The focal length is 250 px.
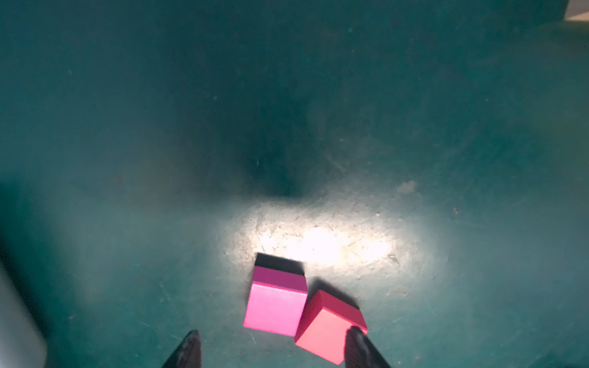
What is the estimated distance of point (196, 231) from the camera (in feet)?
0.437

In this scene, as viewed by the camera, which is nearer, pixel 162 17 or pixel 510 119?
pixel 162 17

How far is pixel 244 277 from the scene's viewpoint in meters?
0.143

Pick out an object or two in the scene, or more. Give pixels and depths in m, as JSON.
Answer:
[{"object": "red square", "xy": [326, 327], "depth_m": 0.141}, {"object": "magenta square", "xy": [275, 304], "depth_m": 0.133}]

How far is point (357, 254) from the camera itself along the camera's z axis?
0.143 m

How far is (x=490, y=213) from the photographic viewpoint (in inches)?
5.50

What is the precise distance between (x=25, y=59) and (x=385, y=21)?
0.519 ft

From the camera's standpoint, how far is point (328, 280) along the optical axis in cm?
14.7

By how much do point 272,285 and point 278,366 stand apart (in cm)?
7.3

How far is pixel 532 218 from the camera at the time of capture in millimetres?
142

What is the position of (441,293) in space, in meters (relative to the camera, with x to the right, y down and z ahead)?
(0.085, 0.060, 0.154)

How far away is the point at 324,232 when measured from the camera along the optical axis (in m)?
0.138

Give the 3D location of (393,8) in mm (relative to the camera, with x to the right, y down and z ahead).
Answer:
(40, -67, 110)

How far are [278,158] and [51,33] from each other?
0.111m

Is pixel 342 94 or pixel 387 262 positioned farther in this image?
pixel 387 262

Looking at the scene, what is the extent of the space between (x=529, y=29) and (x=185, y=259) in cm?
18.9

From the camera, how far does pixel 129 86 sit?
0.110 m

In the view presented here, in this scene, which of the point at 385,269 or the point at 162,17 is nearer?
the point at 162,17
